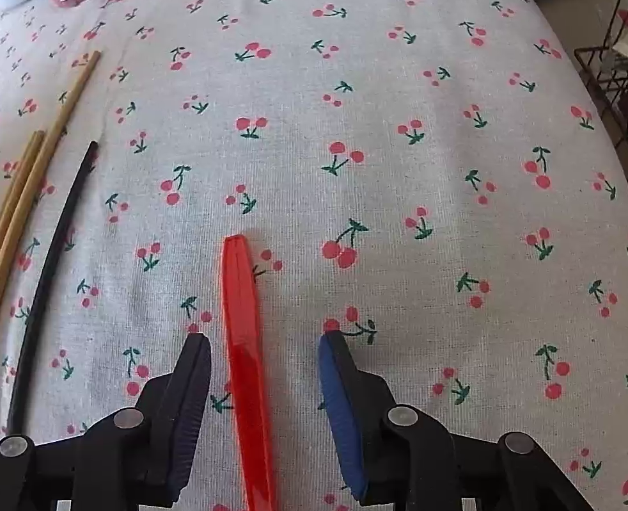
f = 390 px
[INFO] pixel <214, 360> z distance from camera (mm): 131
[INFO] pixel <34, 267> → pixel <183, 442> length (mm): 131
[INFO] pixel <424, 142> distance to camera (mm): 146
[INFO] true distance pixel <160, 488> to pixel <87, 258> (mm): 119
[INFO] pixel <183, 442> distance to camera (mm): 80
[INFO] pixel <424, 142> / pixel <214, 360> distance (mm): 113
[INFO] pixel <160, 488> camera range (mm): 63
[INFO] pixel <87, 258> distance to camera (mm): 150
